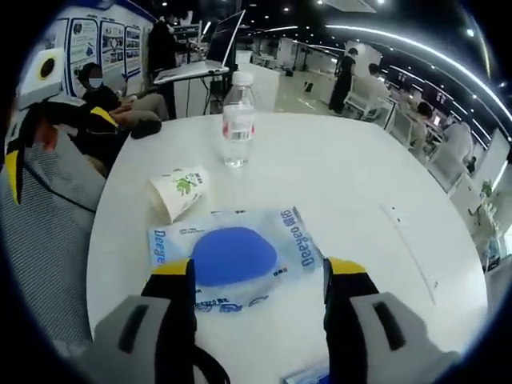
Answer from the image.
Depth-wise, which is further back, the bottle or the paper cup?
Answer: the bottle
7 cm: is the bottle wider than that?
Answer: nope
What's the 3D distance the paper cup @ (177, 190) to the wet-wipe pack @ (282, 228)?
Answer: ~14.8 cm
Let me know the depth of the wet-wipe pack @ (282, 228).
Answer: ~22.6 cm
